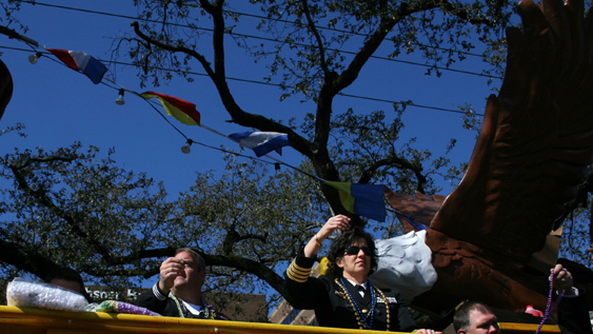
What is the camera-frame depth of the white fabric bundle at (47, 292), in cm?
210.9
